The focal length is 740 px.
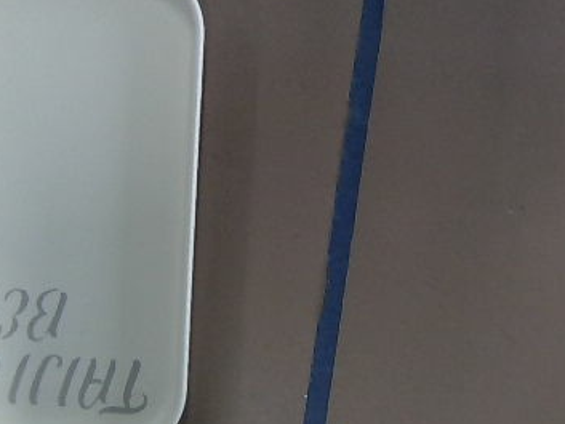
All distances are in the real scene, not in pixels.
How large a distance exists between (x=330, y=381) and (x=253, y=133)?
119 mm

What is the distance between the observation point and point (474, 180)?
334mm

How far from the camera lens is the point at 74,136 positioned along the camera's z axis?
0.340 metres

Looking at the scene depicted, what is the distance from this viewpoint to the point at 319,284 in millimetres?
338

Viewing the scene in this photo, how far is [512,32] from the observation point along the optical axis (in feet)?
1.089

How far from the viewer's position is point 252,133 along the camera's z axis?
0.337 metres

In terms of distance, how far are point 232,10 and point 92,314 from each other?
153 mm

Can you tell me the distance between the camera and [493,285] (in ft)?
1.100

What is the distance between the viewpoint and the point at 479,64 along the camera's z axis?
1.092ft

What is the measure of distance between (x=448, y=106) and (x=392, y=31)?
0.139 feet

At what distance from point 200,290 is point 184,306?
1.0 cm

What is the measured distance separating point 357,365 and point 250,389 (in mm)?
51

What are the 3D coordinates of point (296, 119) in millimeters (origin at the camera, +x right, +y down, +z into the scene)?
(7, -42, 336)

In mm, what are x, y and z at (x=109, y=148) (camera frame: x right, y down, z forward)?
(-79, -29, 339)

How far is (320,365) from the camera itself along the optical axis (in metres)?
0.339

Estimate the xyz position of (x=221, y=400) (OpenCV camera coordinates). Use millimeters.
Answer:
(-28, 87, 341)

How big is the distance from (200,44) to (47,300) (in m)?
0.137

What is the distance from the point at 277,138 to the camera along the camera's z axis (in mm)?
337
